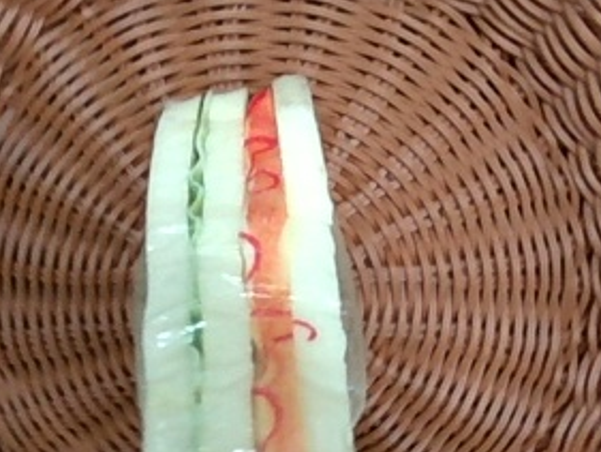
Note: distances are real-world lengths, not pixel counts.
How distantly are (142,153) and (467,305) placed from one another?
4.65 inches

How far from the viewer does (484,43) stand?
0.904 feet

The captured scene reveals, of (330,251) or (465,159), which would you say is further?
(465,159)

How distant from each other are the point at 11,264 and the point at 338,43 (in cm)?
13.1

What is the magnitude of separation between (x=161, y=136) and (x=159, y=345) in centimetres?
7.0

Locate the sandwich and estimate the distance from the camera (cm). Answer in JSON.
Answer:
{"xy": [249, 367], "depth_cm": 19.4}

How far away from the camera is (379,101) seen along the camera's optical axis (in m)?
0.273

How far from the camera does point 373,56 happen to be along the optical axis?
27.2 centimetres

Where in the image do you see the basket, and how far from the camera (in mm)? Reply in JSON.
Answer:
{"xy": [595, 217], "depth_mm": 277}

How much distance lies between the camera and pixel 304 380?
0.636 feet

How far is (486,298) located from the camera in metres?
0.278

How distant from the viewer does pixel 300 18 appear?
0.271m

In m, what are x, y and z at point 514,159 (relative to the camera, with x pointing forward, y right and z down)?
(0.276, 0.069, -0.021)

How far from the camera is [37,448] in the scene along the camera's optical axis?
283 millimetres

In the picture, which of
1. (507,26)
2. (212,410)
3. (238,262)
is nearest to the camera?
(212,410)

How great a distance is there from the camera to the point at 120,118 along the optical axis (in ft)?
0.894

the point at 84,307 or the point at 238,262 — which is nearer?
the point at 238,262

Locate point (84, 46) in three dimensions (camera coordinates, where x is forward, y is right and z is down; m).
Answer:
(0.273, -0.070, -0.058)
